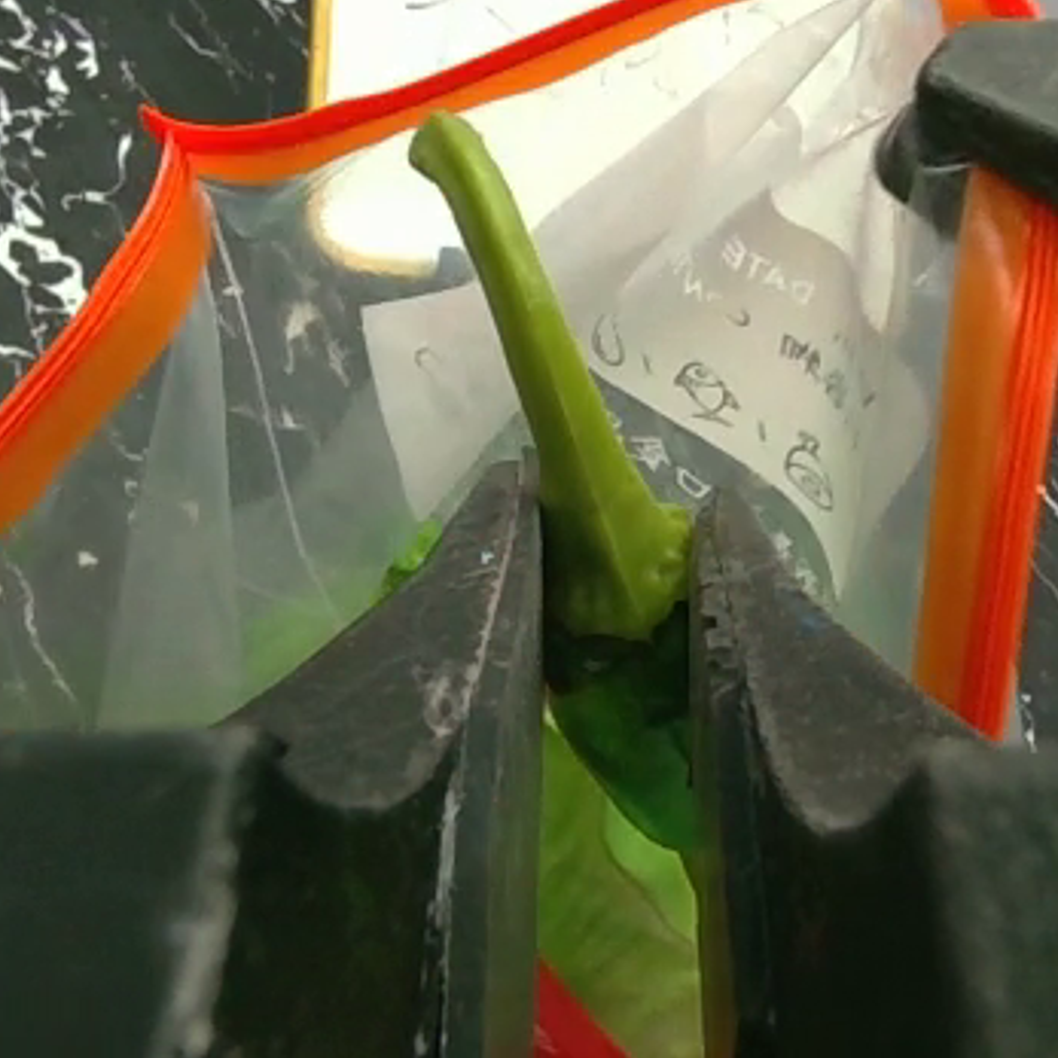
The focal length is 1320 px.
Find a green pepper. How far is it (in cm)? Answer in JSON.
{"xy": [611, 529], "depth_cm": 12.0}
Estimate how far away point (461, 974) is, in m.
0.066
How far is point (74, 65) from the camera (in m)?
0.501
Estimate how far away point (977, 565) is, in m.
0.124
